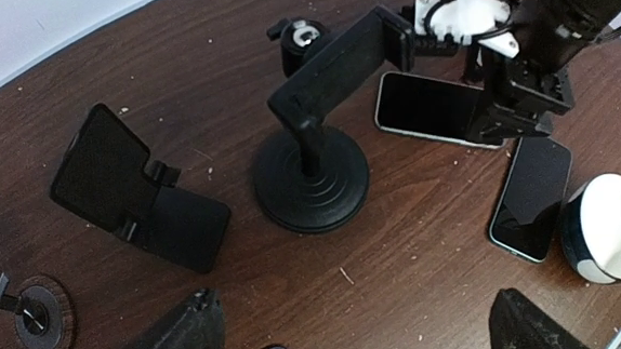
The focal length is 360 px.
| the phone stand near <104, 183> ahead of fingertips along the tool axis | 9.8 cm |
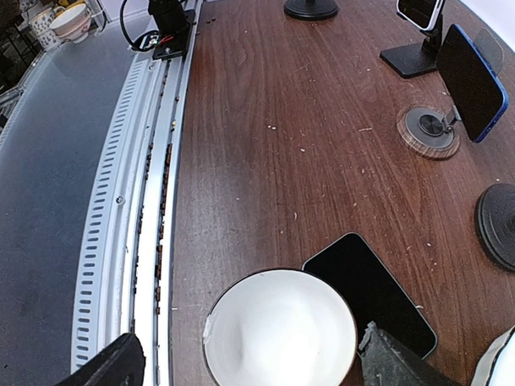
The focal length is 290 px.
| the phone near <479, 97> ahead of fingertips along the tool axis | 17.5 cm |
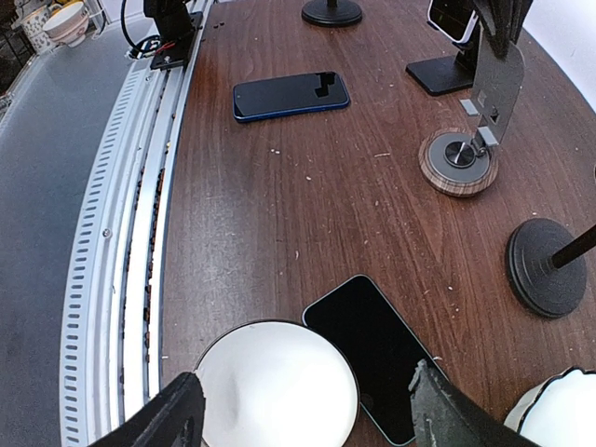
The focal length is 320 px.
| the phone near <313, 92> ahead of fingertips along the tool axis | 35.9 cm |
